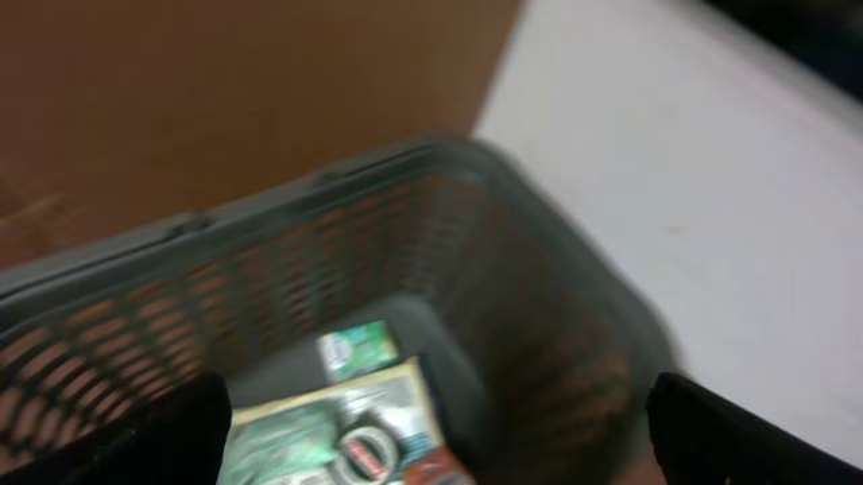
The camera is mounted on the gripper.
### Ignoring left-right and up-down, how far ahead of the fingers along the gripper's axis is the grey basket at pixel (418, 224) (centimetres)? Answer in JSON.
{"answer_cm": 36.0}

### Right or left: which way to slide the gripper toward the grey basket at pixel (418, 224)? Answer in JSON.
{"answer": "left"}

